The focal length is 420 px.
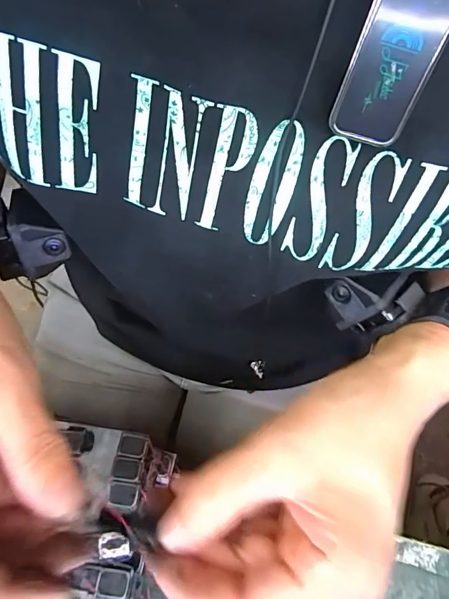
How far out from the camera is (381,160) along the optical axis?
16.8cm

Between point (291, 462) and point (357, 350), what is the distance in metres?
0.23

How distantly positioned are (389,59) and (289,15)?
0.120ft

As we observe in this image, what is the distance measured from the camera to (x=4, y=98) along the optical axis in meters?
0.17

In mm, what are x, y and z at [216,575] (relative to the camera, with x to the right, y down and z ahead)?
(-3, 104, 166)

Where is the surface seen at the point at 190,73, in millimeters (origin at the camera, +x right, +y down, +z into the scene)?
(-13, -87, 159)

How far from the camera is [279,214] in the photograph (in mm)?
192

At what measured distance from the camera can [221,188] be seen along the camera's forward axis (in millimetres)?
194

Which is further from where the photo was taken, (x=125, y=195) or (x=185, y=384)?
(x=185, y=384)

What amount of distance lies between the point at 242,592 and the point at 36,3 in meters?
0.23

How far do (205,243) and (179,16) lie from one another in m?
0.10

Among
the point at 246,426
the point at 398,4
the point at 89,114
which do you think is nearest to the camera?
the point at 398,4

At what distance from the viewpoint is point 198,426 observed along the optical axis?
1.447 ft

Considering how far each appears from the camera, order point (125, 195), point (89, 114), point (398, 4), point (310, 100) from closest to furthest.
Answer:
point (398, 4)
point (310, 100)
point (89, 114)
point (125, 195)

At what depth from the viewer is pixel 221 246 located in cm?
21.5

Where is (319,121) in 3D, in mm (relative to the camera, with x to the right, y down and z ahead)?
(37, -70, 161)

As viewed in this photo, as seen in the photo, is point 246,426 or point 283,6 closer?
point 283,6

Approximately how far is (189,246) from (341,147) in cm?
9.0

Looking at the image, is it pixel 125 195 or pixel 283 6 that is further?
pixel 125 195

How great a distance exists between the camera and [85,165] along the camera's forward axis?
19.4cm

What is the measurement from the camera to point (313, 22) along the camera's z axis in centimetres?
13.7

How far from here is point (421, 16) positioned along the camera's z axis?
0.13 metres
